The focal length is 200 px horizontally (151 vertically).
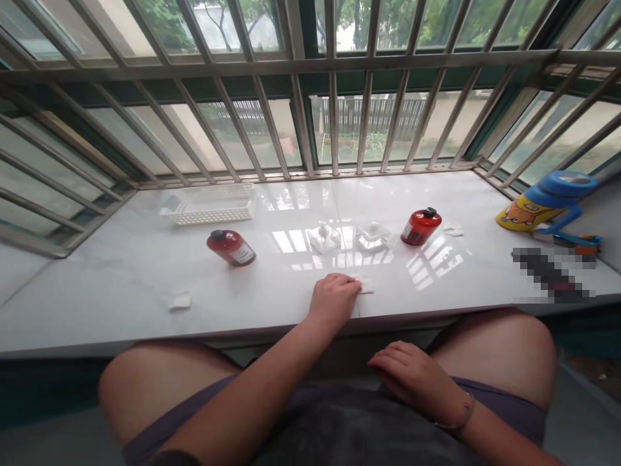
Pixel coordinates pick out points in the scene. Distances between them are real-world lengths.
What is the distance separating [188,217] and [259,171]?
13.16 inches

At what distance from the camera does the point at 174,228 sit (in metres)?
0.714

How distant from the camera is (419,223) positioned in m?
0.462

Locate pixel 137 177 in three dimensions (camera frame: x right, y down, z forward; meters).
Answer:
(-0.662, -0.282, 0.859)

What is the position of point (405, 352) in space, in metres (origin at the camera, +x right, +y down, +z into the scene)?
(0.172, 0.281, 0.343)

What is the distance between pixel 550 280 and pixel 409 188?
0.585 metres

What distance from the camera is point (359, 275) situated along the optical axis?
0.477m

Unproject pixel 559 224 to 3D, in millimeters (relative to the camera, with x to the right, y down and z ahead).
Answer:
(628, -29, 428)

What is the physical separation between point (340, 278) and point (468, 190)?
0.736 meters

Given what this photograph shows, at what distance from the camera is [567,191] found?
38.4cm

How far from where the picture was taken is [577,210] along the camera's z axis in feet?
1.279

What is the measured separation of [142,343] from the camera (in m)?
0.512

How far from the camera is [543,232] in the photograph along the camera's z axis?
1.538ft

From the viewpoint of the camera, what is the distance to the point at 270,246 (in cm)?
184.8

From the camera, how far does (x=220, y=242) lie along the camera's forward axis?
18.52 inches
